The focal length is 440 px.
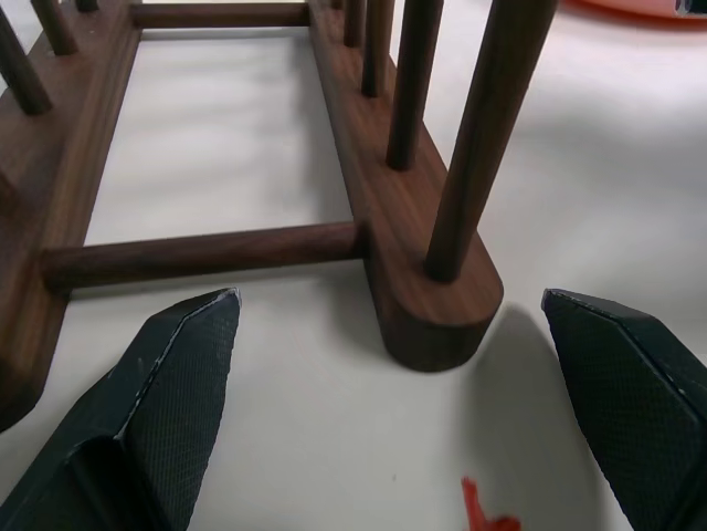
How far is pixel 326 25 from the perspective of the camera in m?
0.176

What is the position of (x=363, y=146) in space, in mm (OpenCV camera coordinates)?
(3, -34, 122)

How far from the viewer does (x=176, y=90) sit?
0.575ft

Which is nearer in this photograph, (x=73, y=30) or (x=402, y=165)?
(x=402, y=165)

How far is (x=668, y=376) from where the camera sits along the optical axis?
0.062m

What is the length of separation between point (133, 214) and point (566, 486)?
12.8 cm

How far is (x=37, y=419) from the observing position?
3.47 inches

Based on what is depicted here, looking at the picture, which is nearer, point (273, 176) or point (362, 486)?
point (362, 486)

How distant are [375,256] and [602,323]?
0.048 m

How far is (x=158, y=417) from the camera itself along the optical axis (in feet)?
0.204

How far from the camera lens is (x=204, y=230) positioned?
12.4 cm

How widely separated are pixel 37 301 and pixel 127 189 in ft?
0.161

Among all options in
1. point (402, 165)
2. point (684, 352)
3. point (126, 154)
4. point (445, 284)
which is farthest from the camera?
point (126, 154)

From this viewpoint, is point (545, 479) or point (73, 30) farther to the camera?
point (73, 30)

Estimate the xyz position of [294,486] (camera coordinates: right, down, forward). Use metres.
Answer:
(-0.011, 0.041, 0.083)

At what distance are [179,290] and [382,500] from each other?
66 mm

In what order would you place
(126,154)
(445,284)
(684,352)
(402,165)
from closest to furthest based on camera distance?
(684,352) < (445,284) < (402,165) < (126,154)

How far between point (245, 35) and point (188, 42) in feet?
0.090

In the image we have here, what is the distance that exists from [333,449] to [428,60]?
0.082 m

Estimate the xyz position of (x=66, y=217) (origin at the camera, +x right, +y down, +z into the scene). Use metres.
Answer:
(-0.073, -0.013, 0.110)

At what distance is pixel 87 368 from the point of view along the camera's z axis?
0.312 ft

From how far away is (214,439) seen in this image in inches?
3.37

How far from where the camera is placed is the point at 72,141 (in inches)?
4.81
